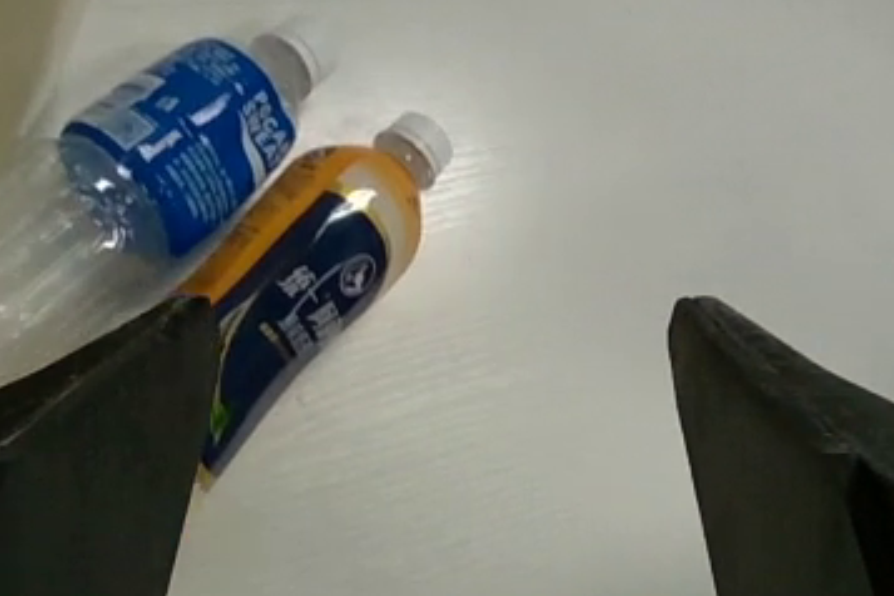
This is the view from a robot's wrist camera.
Is a rightward move in the image the correct choice for getting from the orange bottle at (309, 291) to the blue-labelled bottle at (159, 156)?
Answer: no
If the hand sits mid-frame, which side of it, left or right, has less room to spare because of the orange bottle at (309, 291)?
Answer: left
If the photo were a map with north at the top, would the blue-labelled bottle at (159, 156) be south of the orange bottle at (309, 291)?
Answer: no
Does moving the blue-labelled bottle at (159, 156) to the image centre require decreasing its x-coordinate?
Answer: no
